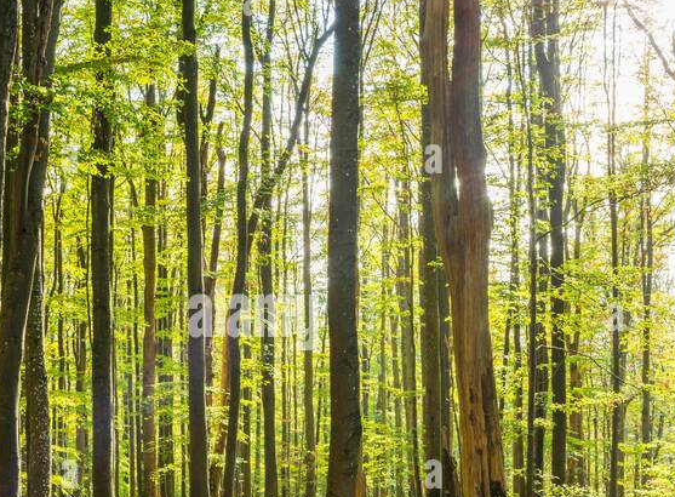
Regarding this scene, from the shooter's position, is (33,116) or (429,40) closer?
(33,116)

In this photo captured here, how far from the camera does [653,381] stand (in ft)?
79.2

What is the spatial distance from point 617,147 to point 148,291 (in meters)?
12.3

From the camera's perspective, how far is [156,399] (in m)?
18.1

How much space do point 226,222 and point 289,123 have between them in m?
6.06

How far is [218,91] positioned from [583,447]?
40.4 feet

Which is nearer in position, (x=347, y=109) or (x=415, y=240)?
(x=347, y=109)

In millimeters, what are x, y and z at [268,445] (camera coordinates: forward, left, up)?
(18840, 1652, -4685)

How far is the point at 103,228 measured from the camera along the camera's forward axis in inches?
505

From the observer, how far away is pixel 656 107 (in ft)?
63.4

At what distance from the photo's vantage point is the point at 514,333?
2145cm

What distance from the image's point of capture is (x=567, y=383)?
63.7ft

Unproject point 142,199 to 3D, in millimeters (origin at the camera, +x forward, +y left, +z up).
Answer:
(23391, 5643, 1365)

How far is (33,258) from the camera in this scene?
298 inches

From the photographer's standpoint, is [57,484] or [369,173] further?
[57,484]

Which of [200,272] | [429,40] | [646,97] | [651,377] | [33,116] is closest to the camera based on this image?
[33,116]

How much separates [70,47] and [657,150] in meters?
12.7

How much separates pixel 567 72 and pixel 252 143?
8.77 m

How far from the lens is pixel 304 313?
24.5 metres

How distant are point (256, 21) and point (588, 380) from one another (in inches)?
572

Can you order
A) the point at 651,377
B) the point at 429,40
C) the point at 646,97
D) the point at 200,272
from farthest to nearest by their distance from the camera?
the point at 651,377 → the point at 646,97 → the point at 200,272 → the point at 429,40

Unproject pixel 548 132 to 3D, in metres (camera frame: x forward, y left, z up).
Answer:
(17.62, -4.20, 2.24)

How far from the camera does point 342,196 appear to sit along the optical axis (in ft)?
26.3
